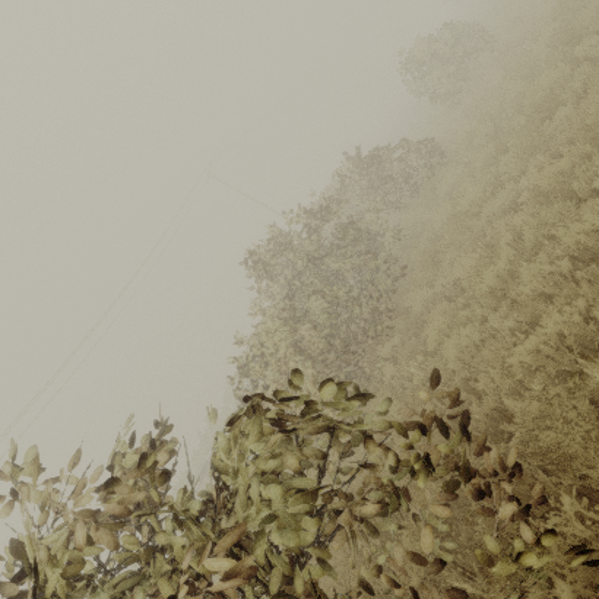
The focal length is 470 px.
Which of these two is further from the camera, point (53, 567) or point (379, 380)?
point (379, 380)

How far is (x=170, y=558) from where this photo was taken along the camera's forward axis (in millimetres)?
3278

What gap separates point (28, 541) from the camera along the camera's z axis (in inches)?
101

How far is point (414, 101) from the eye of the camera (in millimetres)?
32711

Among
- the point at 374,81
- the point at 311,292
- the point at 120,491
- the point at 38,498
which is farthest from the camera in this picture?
the point at 374,81

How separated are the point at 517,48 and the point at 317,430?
43.1 ft

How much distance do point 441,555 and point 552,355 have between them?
6.93 ft

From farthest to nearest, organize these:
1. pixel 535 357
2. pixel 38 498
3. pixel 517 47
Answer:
pixel 517 47
pixel 535 357
pixel 38 498

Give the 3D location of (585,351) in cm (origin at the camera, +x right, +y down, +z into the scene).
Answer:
(272, 48, 436)

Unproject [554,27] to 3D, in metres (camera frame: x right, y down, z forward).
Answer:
(5.39, -5.75, 9.22)

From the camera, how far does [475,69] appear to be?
47.6ft

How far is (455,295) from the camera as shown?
8.13 metres

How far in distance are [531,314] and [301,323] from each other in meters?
4.92

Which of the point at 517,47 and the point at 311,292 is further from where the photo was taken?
the point at 517,47

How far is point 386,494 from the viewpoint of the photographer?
3.29 m

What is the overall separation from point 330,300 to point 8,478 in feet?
20.5

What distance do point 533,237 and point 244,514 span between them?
5033mm

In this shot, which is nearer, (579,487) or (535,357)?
(579,487)

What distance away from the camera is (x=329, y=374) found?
880cm

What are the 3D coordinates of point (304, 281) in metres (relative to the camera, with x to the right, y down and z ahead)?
(0.15, -0.44, 10.32)

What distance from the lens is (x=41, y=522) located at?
258 centimetres

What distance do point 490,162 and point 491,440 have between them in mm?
6235
